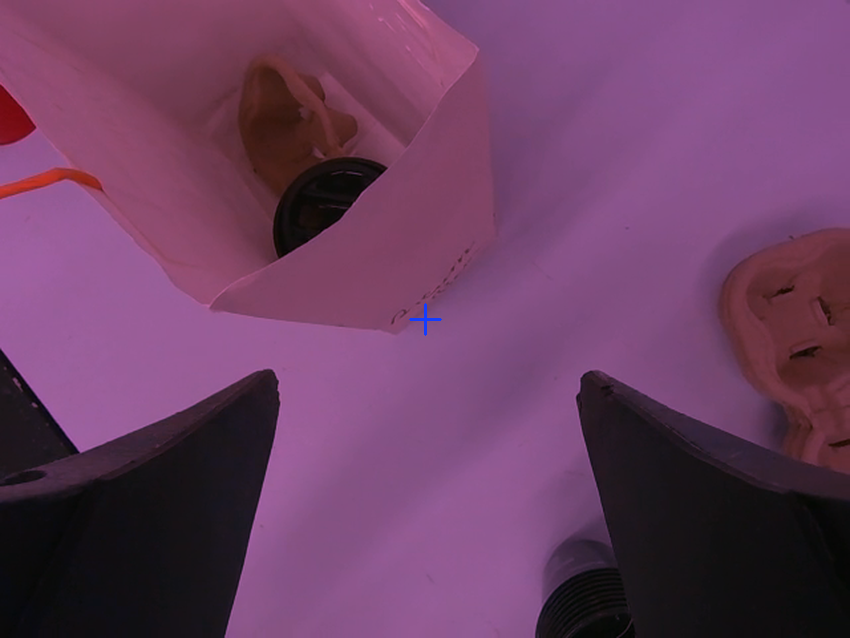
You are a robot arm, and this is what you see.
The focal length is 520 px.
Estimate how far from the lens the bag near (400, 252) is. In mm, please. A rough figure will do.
232 millimeters
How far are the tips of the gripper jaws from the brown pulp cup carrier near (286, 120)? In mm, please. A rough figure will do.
341 millimeters
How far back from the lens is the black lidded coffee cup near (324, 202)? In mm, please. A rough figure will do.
308 millimeters
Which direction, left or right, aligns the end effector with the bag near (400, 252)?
Left
